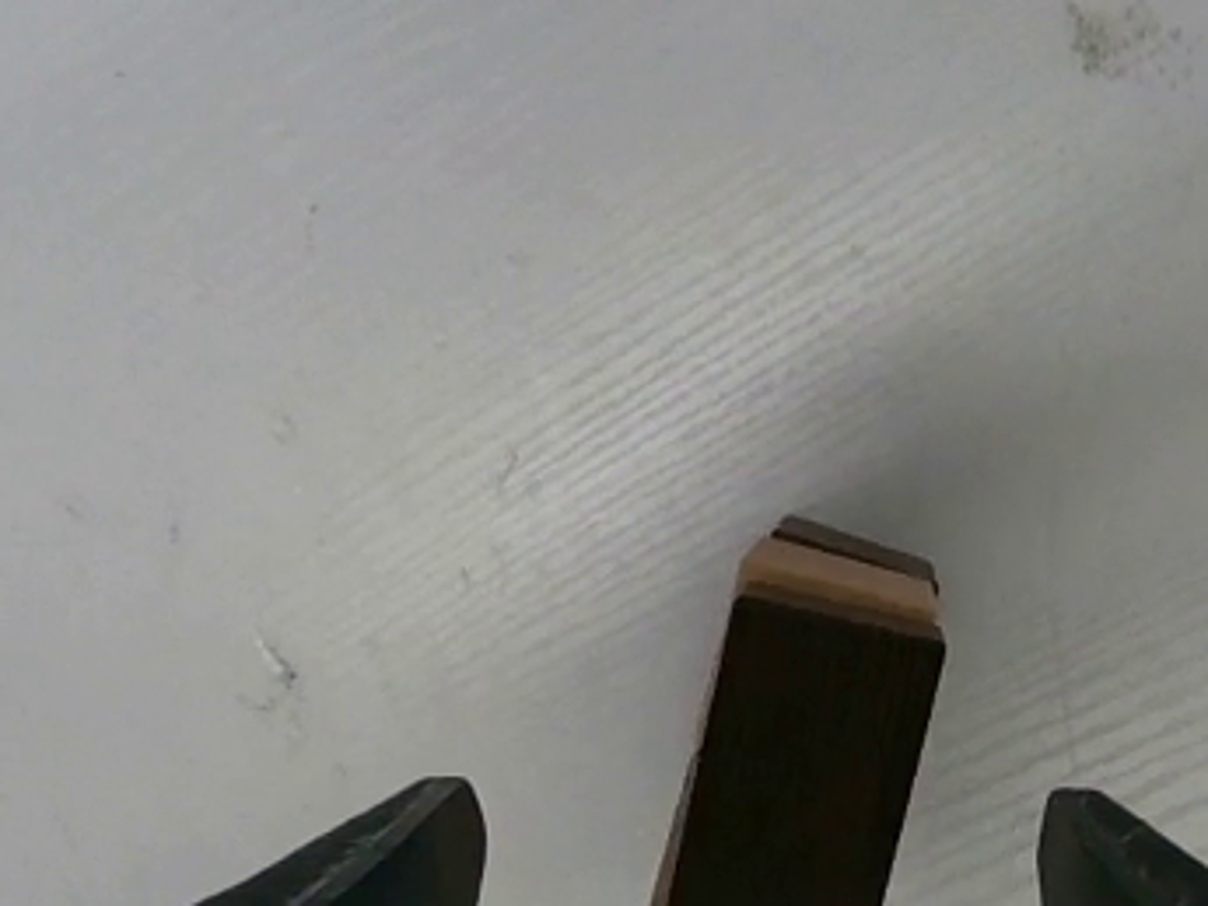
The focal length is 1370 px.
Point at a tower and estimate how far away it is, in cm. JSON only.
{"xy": [814, 760], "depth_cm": 18.8}
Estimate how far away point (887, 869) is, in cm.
19.0
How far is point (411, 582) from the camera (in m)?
0.261
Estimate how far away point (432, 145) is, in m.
0.246
